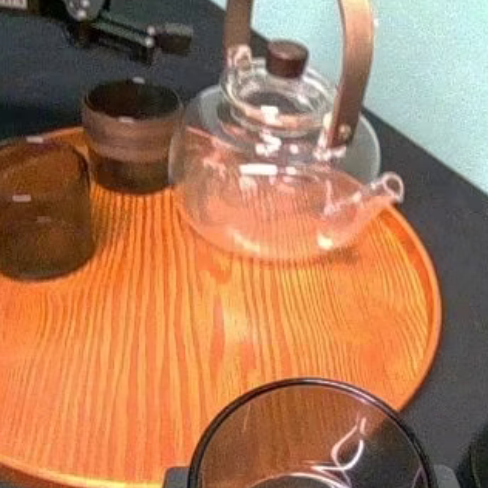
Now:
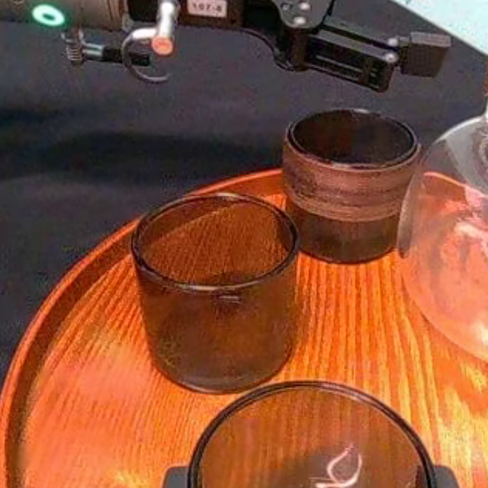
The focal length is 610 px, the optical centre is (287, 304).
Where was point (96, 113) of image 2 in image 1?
out of view
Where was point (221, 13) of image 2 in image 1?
[23, 5]
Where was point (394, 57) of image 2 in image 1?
[152, 43]
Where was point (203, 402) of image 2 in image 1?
[29, 287]
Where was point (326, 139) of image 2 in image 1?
[114, 101]
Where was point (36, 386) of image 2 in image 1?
out of view
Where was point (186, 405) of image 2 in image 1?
[17, 289]
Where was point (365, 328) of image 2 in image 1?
[149, 236]
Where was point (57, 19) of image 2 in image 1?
out of view
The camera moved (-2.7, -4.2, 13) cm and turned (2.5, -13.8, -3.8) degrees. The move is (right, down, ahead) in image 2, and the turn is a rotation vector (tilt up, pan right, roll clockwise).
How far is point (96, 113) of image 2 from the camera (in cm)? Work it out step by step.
Same point in image 1: out of view, so can't triangulate
Depth by eye ≈ 47.4 cm
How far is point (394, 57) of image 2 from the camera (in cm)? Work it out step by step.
Same point in image 1: (152, 43)
Lens distortion: small
Without the rotation = (152, 43) rotated by (-2.5, 13.8, 3.8) degrees = (318, 76)
Parallax in x = 318 - 394 = -76 px
Pixels from centre = 318 - 287 = 31 px
Depth = (focal length * move right - pixels from centre * move ahead) / parallax = (610 * (-2.7) - 31 * 13) / (-76) = (-1647 - 403) / (-76) = -2050 / (-76) = 27.0 cm
